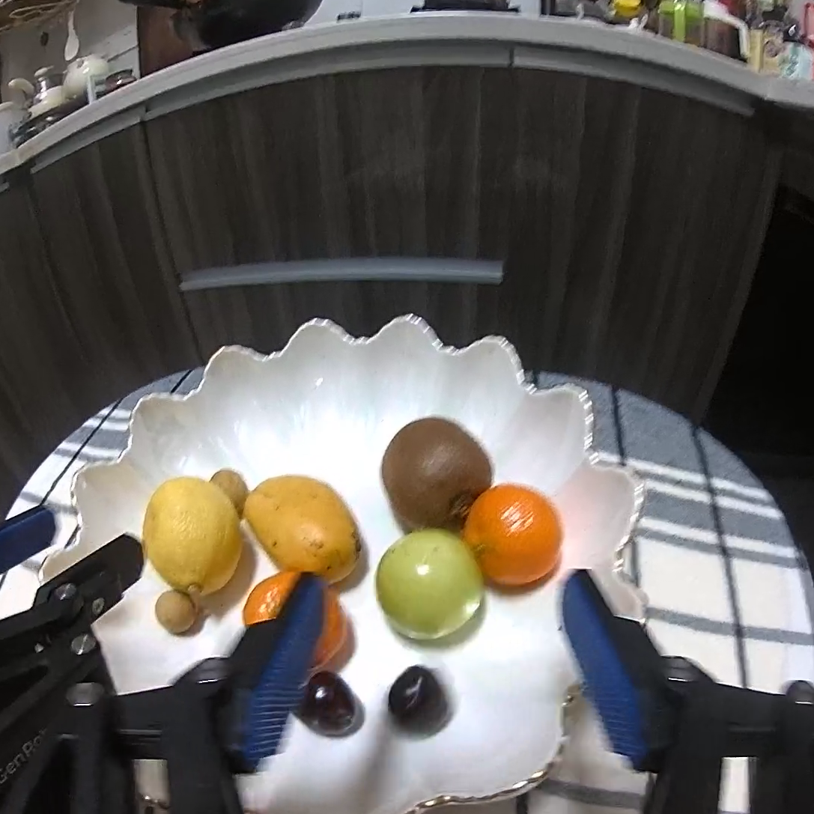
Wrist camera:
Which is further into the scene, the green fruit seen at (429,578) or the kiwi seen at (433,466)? The kiwi
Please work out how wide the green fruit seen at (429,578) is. 4.6 cm
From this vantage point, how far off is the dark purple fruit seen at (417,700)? 16.3 cm
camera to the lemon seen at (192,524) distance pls 19.5 cm
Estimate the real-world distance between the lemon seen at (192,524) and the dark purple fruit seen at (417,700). 12.9 cm
